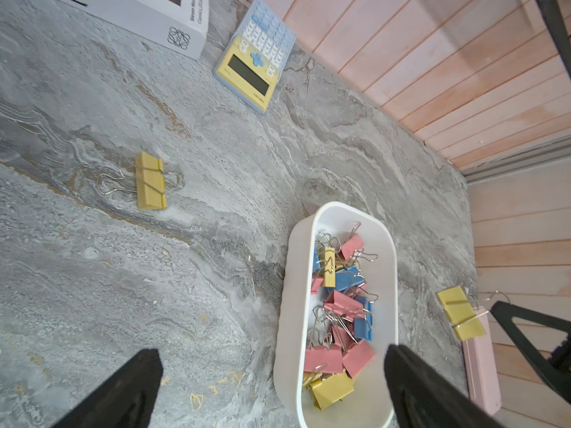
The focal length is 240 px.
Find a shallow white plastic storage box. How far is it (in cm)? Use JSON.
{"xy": [365, 409], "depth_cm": 30.0}
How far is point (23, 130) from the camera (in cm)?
20.2
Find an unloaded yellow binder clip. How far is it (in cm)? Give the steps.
Position in the image: (151, 195)
Endpoints: (149, 154), (152, 209)
Apparent span = sqrt((152 - 149)^2 + (209 - 154)^2) = 55 px
True span ≈ 5.0 cm
Distance from the camera = focal length * true span / apparent span = 240 * 5.0 / 55 = 21.8 cm
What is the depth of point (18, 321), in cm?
18.2
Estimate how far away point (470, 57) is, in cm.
42.7
